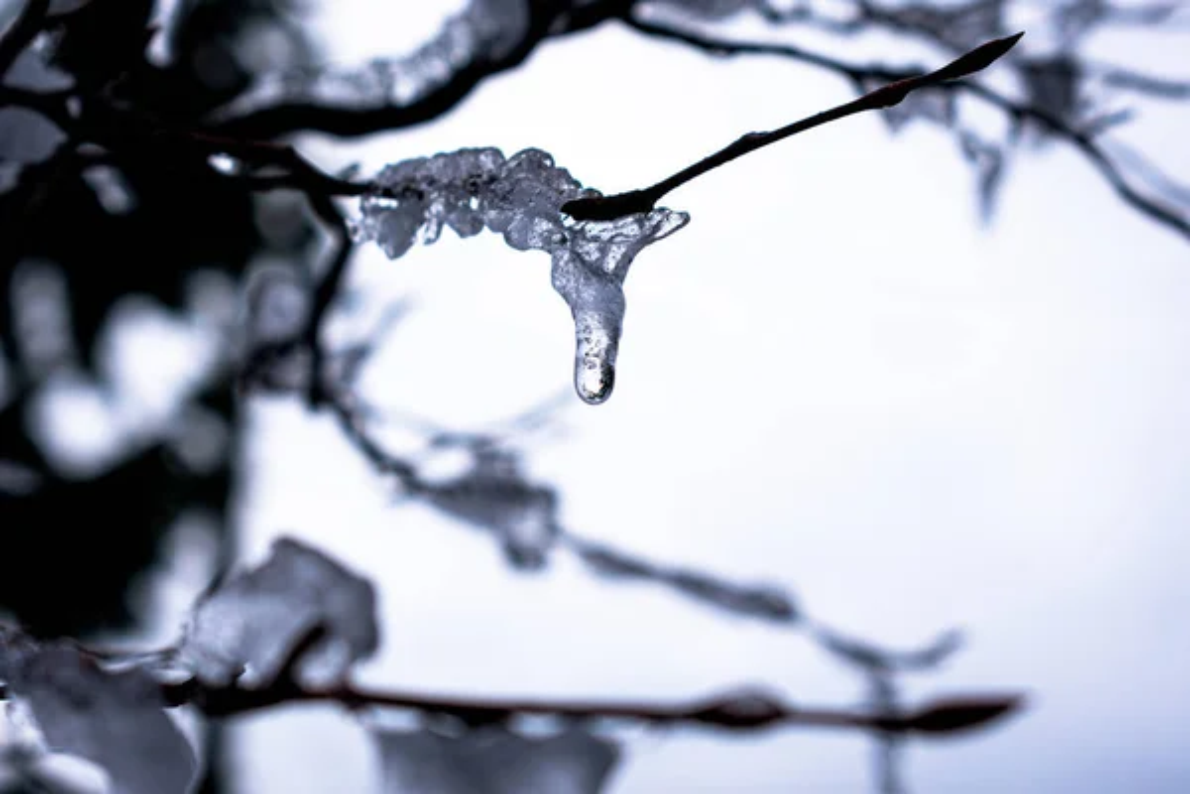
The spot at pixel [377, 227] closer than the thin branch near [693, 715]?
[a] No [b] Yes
a
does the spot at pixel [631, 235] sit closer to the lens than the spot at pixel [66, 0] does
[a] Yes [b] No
a
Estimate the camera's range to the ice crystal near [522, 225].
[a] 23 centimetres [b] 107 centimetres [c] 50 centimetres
a
